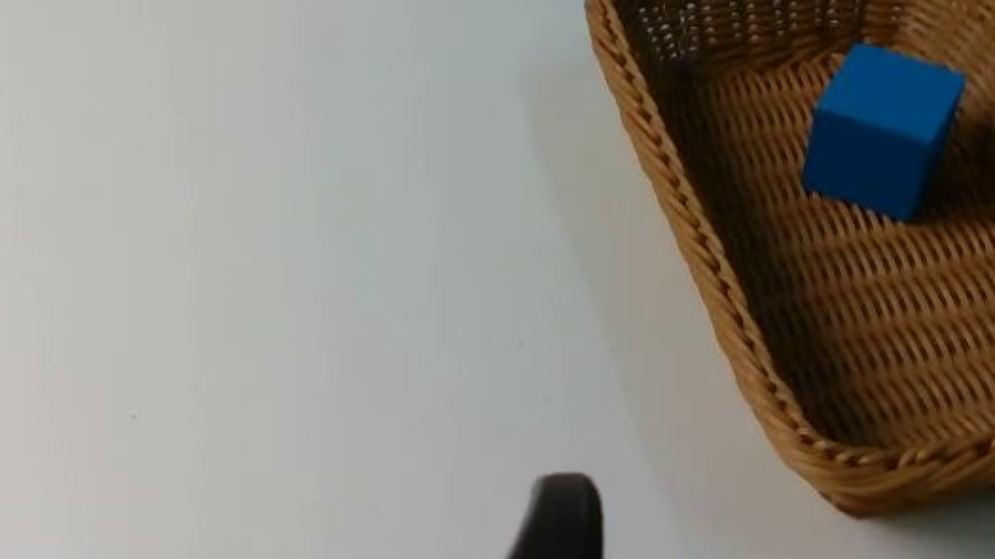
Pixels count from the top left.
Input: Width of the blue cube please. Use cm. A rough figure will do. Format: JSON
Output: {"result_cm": 5}
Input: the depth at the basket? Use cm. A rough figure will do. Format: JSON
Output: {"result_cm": 53}
